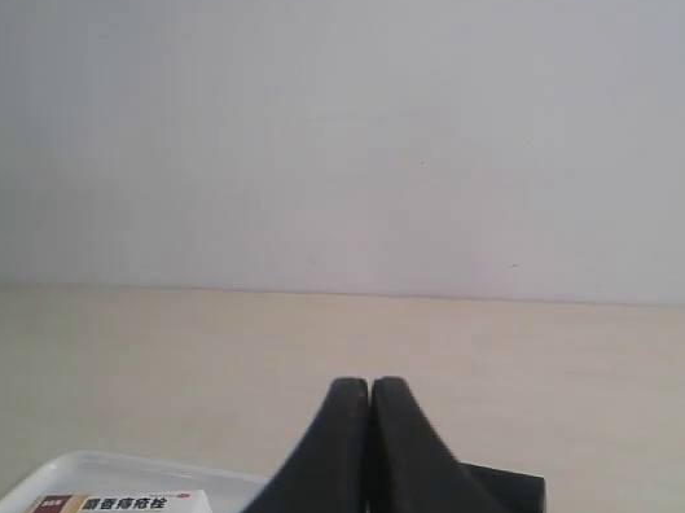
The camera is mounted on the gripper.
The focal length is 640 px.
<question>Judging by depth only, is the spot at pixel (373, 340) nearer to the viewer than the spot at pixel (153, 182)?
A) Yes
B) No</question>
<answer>A)</answer>
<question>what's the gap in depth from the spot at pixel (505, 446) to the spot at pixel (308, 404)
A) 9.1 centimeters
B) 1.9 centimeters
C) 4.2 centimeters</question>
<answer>A)</answer>
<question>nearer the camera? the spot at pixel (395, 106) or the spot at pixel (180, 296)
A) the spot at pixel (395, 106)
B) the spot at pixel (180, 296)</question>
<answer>A)</answer>
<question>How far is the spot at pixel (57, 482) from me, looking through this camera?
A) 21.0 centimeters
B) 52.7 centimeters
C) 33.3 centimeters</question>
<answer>B)</answer>
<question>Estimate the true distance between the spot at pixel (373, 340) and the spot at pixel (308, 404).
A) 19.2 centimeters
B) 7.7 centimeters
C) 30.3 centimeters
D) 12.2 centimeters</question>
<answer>D)</answer>
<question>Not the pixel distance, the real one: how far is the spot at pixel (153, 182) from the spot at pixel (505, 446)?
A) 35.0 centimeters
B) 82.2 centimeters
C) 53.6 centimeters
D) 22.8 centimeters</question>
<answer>C)</answer>
